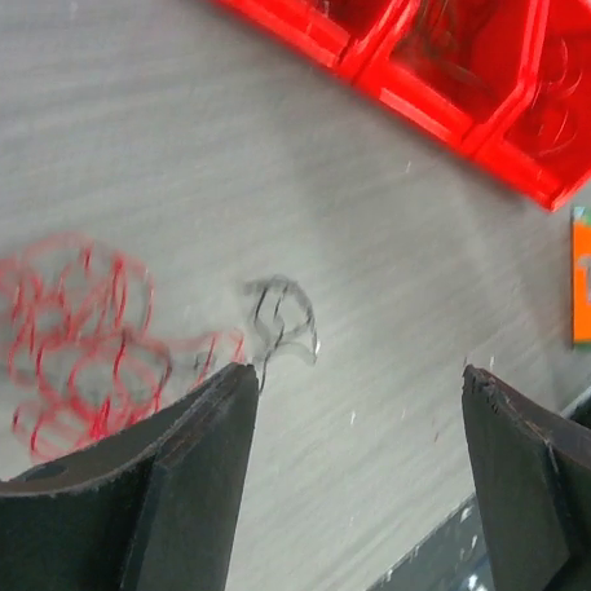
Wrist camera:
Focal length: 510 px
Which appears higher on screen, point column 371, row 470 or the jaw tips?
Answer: In the picture, the jaw tips appear higher than point column 371, row 470.
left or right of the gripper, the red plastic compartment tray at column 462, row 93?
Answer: Confirmed: right.
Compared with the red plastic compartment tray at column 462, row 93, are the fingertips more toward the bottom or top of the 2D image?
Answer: The fingertips are nearer the bottom of the 2D image than the red plastic compartment tray at column 462, row 93.
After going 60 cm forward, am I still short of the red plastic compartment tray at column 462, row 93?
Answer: No
